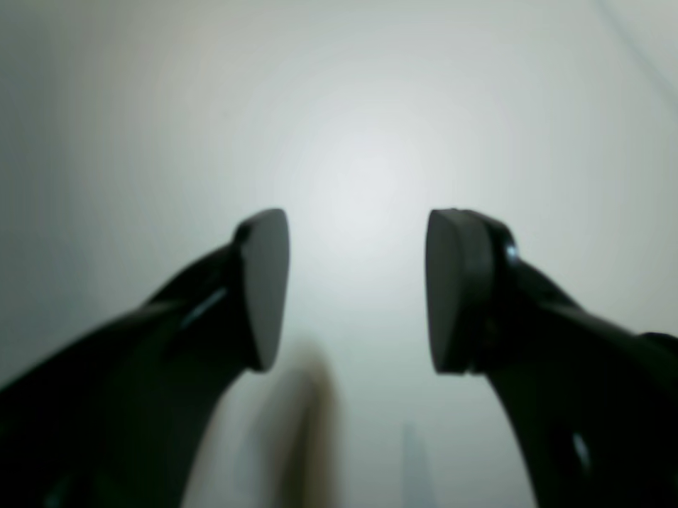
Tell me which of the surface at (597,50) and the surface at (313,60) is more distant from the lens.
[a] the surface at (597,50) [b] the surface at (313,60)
[a] the surface at (597,50)

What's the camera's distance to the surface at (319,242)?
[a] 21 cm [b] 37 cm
[a] 21 cm

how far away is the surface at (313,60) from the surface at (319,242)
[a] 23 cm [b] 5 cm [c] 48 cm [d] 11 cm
[d] 11 cm

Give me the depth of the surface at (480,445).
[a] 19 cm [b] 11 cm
[a] 19 cm

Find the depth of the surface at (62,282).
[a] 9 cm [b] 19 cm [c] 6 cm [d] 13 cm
[b] 19 cm

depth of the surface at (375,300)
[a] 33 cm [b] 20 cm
[b] 20 cm

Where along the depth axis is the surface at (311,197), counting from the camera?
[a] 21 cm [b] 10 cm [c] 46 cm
[a] 21 cm

